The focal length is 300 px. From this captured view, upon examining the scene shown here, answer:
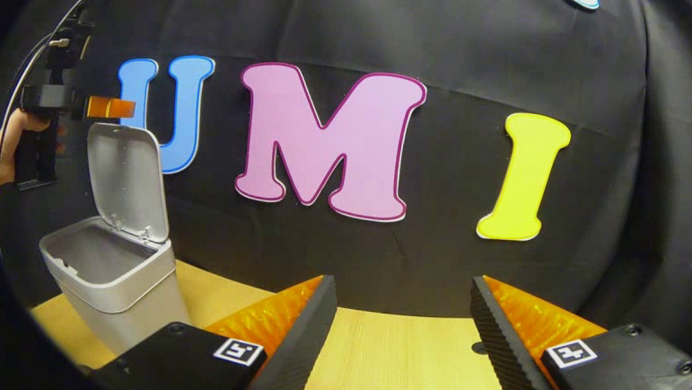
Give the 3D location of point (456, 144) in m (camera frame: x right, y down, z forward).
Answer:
(0.207, -0.107, 0.502)

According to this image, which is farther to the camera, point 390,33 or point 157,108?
point 157,108

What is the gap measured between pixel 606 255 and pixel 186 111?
1.126 metres

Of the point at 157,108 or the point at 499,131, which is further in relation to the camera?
the point at 157,108

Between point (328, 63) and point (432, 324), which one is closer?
point (328, 63)

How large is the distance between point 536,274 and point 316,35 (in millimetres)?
793

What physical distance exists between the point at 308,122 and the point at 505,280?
0.601 meters

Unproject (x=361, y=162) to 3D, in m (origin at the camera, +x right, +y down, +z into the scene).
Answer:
(0.028, -0.069, 0.529)

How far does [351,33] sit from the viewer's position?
1.539 ft

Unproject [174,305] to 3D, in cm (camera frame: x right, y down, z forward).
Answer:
(-29.1, 21.0, 38.0)

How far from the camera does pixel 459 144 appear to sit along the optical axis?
501 mm

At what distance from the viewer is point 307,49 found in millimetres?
484

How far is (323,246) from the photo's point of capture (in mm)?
612

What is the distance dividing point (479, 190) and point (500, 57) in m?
0.314

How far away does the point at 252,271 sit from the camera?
0.691 meters

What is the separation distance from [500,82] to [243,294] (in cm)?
82.6

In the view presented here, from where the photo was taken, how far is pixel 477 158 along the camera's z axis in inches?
19.89

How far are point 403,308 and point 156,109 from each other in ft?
2.655

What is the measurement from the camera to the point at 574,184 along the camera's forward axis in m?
0.495

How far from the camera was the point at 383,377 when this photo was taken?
454 mm

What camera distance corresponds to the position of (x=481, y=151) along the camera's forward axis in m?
0.500
